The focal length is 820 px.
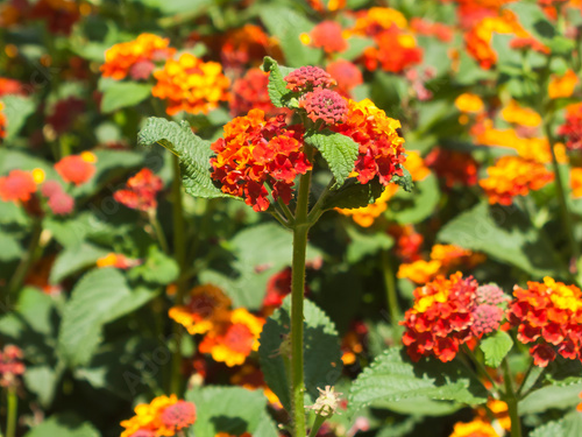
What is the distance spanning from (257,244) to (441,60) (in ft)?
2.90

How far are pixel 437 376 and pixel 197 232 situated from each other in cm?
76

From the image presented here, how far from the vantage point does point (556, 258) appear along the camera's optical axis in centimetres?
220

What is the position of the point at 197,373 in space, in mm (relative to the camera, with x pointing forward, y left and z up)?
(2239, 256, -419)

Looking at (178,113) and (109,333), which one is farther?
(109,333)

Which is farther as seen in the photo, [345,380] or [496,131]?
[496,131]

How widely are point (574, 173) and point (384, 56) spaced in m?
0.64

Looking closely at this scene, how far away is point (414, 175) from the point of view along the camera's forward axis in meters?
2.16

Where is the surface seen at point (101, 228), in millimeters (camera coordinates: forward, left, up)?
(2064, 482, -26)

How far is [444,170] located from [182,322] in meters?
0.91

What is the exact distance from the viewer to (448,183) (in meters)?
2.38

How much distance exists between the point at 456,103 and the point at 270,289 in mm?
776

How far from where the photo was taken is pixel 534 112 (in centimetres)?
248

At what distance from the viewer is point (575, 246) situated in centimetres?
217

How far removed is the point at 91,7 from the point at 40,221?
903 millimetres

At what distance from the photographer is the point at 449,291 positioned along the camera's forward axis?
1538 mm

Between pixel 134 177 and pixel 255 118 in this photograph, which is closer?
pixel 255 118

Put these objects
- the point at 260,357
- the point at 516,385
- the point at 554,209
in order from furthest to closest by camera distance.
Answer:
1. the point at 554,209
2. the point at 516,385
3. the point at 260,357

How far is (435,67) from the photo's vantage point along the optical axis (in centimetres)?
250

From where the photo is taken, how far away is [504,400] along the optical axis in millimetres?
1629

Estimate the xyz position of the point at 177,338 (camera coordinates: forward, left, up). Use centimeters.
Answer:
(216, 30, -31)

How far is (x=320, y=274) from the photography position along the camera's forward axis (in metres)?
2.43

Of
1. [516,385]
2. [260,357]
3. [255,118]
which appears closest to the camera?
[255,118]
